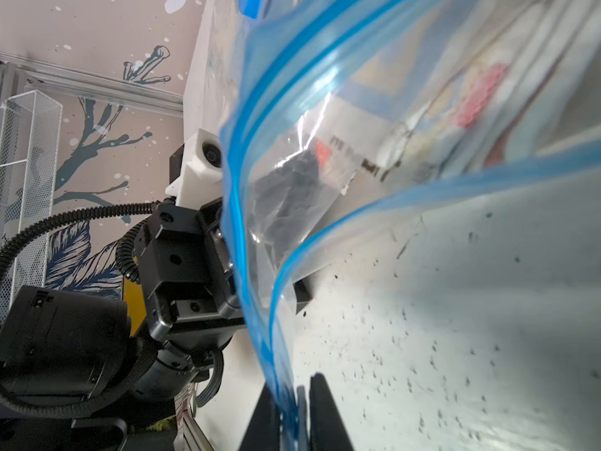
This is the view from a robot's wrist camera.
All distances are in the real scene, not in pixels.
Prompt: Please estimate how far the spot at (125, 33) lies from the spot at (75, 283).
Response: 513mm

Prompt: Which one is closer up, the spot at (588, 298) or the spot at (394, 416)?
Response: the spot at (588, 298)

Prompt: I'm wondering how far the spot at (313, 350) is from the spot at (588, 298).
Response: 150mm

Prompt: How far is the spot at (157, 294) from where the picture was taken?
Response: 139mm

